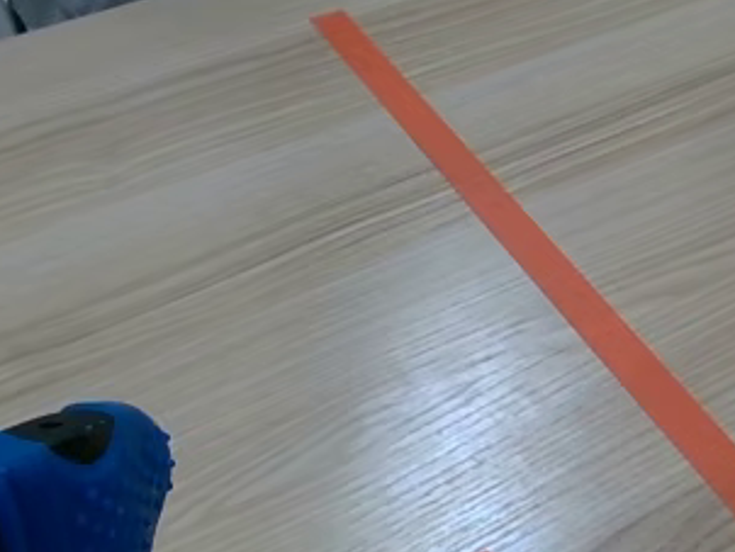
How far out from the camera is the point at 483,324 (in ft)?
1.283

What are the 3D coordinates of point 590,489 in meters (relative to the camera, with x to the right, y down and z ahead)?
(0.080, 0.077, 0.334)

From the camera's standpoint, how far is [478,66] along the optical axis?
51.0 centimetres

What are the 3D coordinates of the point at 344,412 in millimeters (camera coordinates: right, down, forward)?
(-8, 52, 366)

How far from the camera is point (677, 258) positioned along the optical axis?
0.409 metres

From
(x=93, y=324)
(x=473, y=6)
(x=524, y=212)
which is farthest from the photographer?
(x=473, y=6)

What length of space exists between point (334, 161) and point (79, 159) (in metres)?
0.120

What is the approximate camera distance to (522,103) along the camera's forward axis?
1.600ft

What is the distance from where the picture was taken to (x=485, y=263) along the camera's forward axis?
41.4 centimetres

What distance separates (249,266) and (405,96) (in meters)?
0.133

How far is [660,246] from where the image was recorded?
0.415m

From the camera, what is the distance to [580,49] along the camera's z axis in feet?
1.691

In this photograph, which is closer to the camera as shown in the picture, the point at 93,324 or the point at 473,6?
the point at 93,324

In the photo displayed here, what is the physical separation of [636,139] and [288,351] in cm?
20.2

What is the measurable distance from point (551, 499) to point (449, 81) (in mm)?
248

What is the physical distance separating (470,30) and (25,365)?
29.0 cm

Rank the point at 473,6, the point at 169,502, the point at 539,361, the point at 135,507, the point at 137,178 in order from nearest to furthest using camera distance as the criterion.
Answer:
the point at 135,507 < the point at 169,502 < the point at 539,361 < the point at 137,178 < the point at 473,6

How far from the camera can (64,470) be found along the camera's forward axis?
0.310 feet

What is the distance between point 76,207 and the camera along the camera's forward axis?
0.455 metres

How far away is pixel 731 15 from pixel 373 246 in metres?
0.260

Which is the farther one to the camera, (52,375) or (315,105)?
(315,105)

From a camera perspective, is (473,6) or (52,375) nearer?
(52,375)

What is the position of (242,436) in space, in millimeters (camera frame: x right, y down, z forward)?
(-47, 61, 362)
